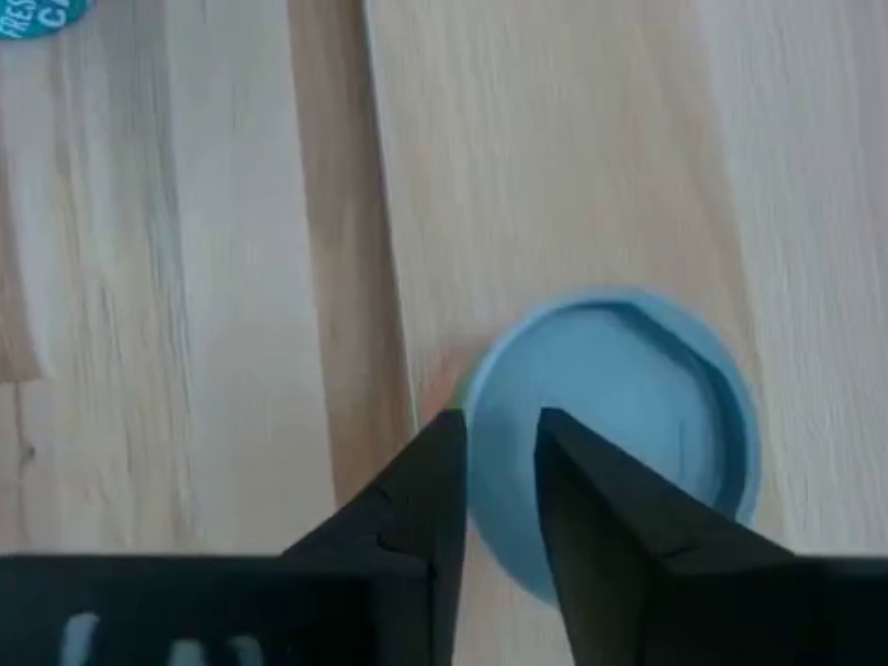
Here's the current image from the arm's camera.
Q1. How much left-right adjustment before the fingers are lined up with the blue-topped can located at 15,23? Measure in inches. No need to be exact. Digits only. Use signs: + is right.
A1. -6

Q2. How far is the blue-topped can located at 15,23 beyond where the jaws currently end, along the gripper axis? Measure in inches. No need to be exact. Digits only.
A2. 5

Q3. Based on the wrist camera, what up or down move of the end effector aligns it with the blue-topped can located at 15,23? Measure in inches. No need to be exact. Digits only. Use signs: + is down.
A3. -3

